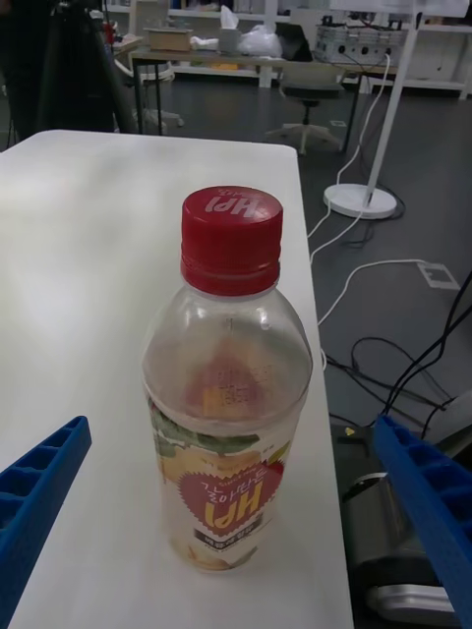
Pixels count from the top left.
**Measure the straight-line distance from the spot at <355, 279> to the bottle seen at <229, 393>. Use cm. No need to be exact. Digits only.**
180

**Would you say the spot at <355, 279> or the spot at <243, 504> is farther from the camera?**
spot at <355, 279>

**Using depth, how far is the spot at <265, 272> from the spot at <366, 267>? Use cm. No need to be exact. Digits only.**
192

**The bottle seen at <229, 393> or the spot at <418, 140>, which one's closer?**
bottle seen at <229, 393>

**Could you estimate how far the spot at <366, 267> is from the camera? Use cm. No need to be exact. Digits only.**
191

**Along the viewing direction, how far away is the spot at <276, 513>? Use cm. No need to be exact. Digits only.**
25

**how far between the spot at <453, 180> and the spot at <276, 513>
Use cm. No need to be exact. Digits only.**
330

